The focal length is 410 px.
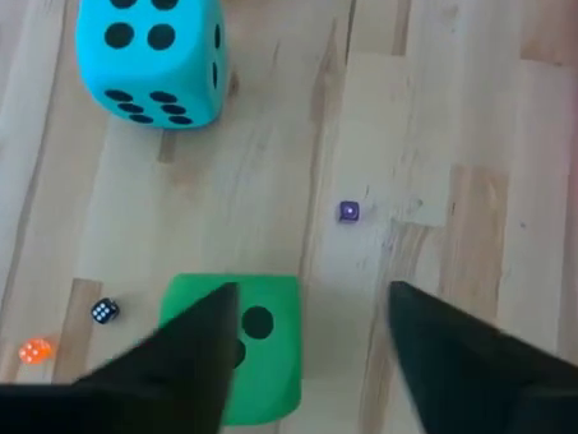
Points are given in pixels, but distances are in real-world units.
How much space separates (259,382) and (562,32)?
34.3 centimetres

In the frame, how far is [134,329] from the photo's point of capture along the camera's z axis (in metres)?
0.291

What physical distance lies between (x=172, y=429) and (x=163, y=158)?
0.276 m

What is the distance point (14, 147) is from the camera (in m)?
0.312

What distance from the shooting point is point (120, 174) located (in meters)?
0.309

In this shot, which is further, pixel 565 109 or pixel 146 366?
pixel 565 109

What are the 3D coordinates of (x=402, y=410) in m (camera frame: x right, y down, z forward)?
(0.078, 0.133, 0.283)

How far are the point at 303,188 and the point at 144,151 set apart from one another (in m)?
0.123

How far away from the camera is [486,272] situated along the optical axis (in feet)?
0.977

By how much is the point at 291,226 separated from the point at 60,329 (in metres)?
0.183

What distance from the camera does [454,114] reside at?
31.6 centimetres

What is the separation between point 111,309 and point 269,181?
14.4cm

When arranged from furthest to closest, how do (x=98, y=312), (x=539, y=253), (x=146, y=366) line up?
(x=539, y=253)
(x=98, y=312)
(x=146, y=366)

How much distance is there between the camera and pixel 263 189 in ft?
1.008

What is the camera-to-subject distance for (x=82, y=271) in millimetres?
298

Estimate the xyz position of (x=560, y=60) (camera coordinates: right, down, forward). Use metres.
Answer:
(0.209, -0.120, 0.323)

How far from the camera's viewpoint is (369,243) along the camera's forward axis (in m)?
0.301

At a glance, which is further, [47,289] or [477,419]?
[47,289]

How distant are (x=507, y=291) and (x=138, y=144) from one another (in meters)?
0.291

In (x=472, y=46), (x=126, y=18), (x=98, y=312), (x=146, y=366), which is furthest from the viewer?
(x=472, y=46)

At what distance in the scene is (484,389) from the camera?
66mm

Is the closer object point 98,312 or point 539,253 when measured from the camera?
point 98,312

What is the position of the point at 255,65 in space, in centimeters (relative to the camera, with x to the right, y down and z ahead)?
(-2.6, -11.7, 32.2)
